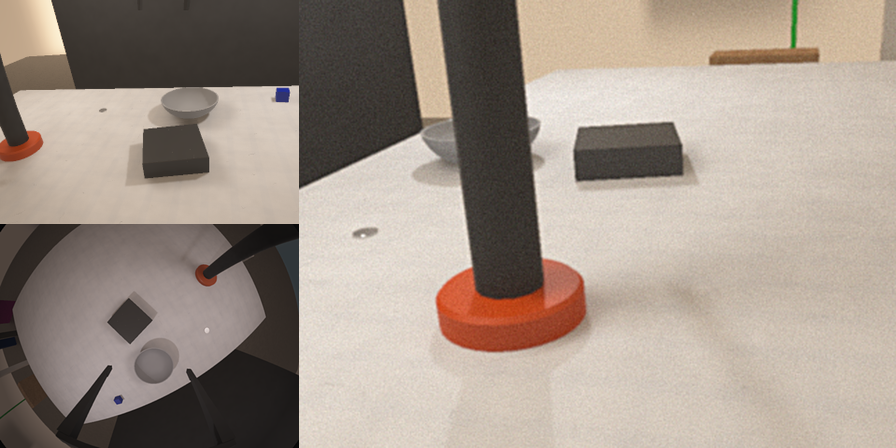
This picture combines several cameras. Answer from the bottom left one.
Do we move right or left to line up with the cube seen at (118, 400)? The answer is left.
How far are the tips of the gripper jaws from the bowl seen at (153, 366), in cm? Distance is 25.7 cm.
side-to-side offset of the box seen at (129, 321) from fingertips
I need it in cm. Just about 6.7 cm left.
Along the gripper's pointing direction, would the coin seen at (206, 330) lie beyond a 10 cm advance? yes
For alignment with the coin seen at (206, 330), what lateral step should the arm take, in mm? Probably 209 mm right.
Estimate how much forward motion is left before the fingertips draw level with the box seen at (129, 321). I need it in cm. That'd be 21.6 cm.
